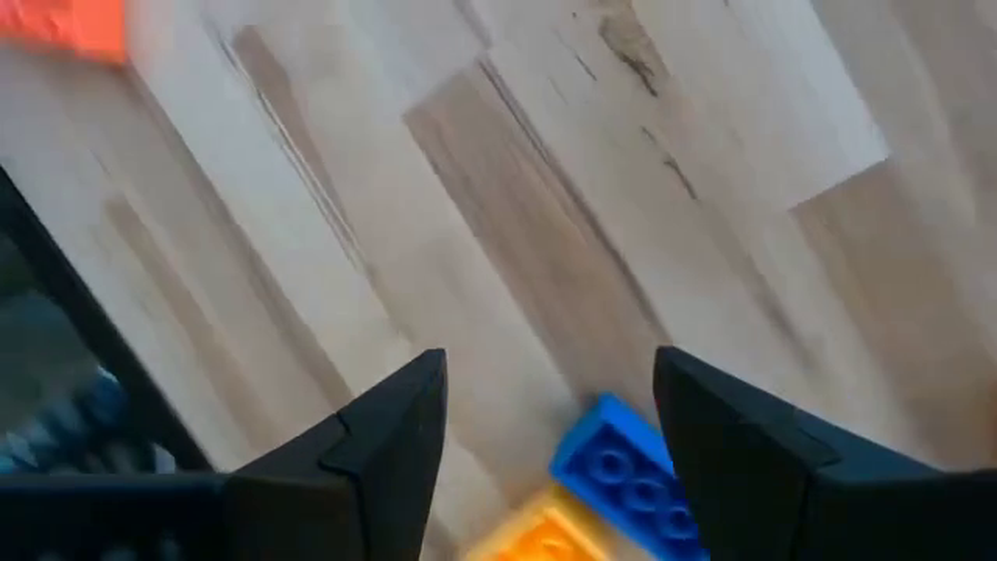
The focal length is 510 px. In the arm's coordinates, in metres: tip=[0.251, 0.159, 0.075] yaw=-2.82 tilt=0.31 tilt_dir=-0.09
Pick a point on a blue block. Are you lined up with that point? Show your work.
Blue block: at (611, 465)
Where the gripper would land: (598, 279)
Gap right in the picture ~ 0.010 m
Gap up in the picture ~ -0.065 m
Picture right, in the arm's axes = (cos(yaw), sin(yaw)) = (cos(-2.82), sin(-2.82)) = (-0.949, -0.316)
Picture up, in the arm's axes = (-sin(yaw), cos(yaw)) = (0.316, -0.949)
Move = gap right * picture right + gap up * picture up = 0.010 * (-0.949, -0.316) + (-0.065) * (0.316, -0.949) = (-0.030, 0.059) m
Target = tip + move = (0.251, 0.159) + (-0.030, 0.059) = (0.221, 0.218) m
Length of the move = sqrt((-0.030)**2 + 0.059**2) = 0.066 m
Lined up (within 0.02 m)? 0.066 >= 0.02, so no
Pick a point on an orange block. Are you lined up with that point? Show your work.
Orange block: at (78, 25)
Where the gripper would land: (598, 279)
Gap right in the picture ~ -0.212 m
Gap up in the picture ~ 0.096 m
Picture right, in the arm's axes = (cos(yaw), sin(yaw)) = (cos(-2.82), sin(-2.82)) = (-0.949, -0.316)
Picture up, in the arm's axes = (-sin(yaw), cos(yaw)) = (0.316, -0.949)
Move = gap right * picture right + gap up * picture up = -0.212 * (-0.949, -0.316) + 0.096 * (0.316, -0.949) = (0.232, -0.024) m
Target = tip + move = (0.251, 0.159) + (0.232, -0.024) = (0.483, 0.135) m
Length of the move = sqrt(0.232**2 + (-0.024)**2) = 0.233 m
Lined up (within 0.02 m)? 0.233 >= 0.02, so no
